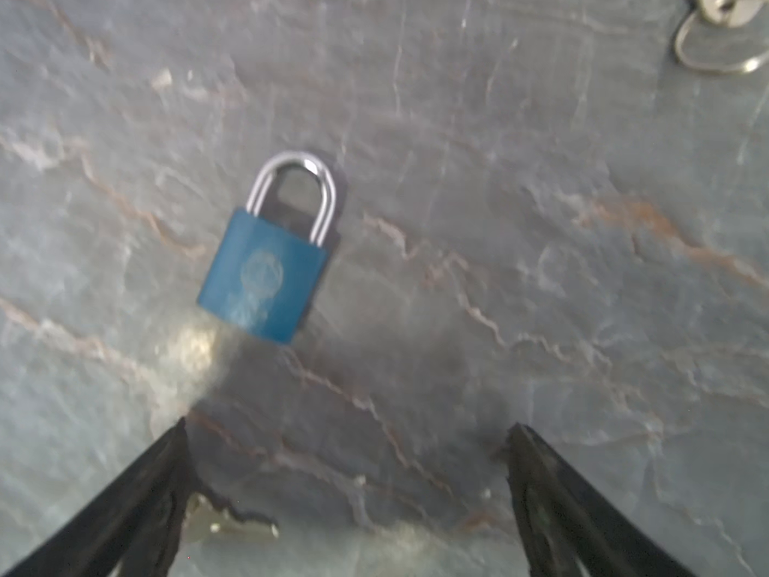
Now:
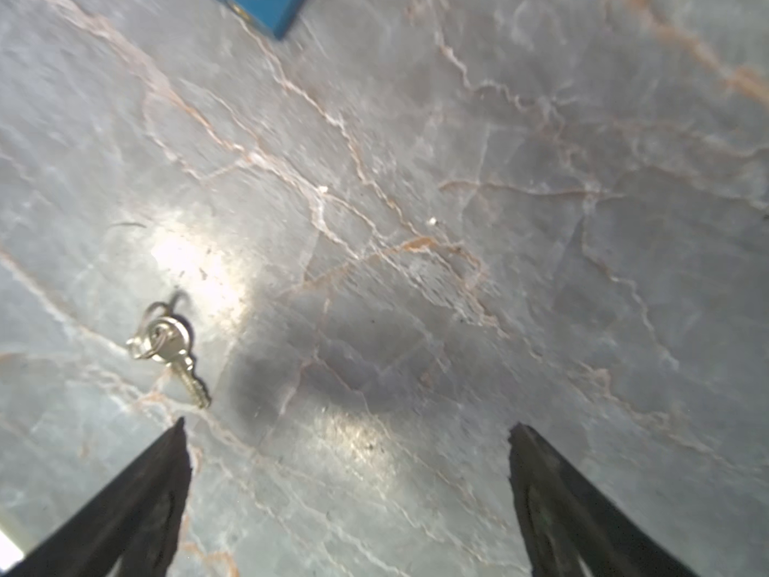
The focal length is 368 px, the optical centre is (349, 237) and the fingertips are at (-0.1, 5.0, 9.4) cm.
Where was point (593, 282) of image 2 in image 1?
[675, 529]
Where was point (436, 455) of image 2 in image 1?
out of view
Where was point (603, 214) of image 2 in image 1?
[672, 453]
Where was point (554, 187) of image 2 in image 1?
[614, 434]
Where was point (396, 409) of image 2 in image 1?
out of view
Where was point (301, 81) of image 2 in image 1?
[321, 369]
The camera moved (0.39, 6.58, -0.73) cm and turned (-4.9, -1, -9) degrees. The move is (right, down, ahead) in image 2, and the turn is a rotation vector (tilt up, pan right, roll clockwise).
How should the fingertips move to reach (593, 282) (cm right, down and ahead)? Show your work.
Same point in image 1: (675, 529)
Lens distortion: small
With the camera's turn undone = (675, 529) rotated by (4.9, 1, 9) degrees = (619, 529)
Parallax in y = 529 − 282 = 247 px
Pixels from centre = 529 − 237 = 292 px
Depth = (focal length × move down − pixels from centre × move ahead) / parallax = (368 × 6.58 − 292 × (-0.73)) / 247 = (2421.44 − (-213.16)) / 247 = 2634.6 / 247 = 10.7 cm
Right of the camera = (x − centre x) × depth / focal length = (593 − 349) × 10.7 / 368 = 7.1 cm
Down from the camera = (y − centre y) × depth / focal length = (282 − 237) × 10.7 / 368 = 1.3 cm
From the fingertips = (right, down, depth) − fingertips = (7.1, 1.3, 10.7) − (-0.1, 5.0, 9.4) = (7.2, -3.7, 1.3) cm
Between the fingers? no
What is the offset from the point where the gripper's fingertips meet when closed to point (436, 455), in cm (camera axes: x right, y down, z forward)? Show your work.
Same point in image 1: out of view, so can't triangulate
Depth ≈ 11.8 cm
Right of the camera ≈ 2.8 cm
Down from the camera ≈ 6.5 cm
From the fingertips = (right, down, depth) − fingertips = (2.8, 6.5, 11.8) − (-0.1, 5.0, 9.4) = (2.9, 1.5, 2.4) cm
Between the fingers? no
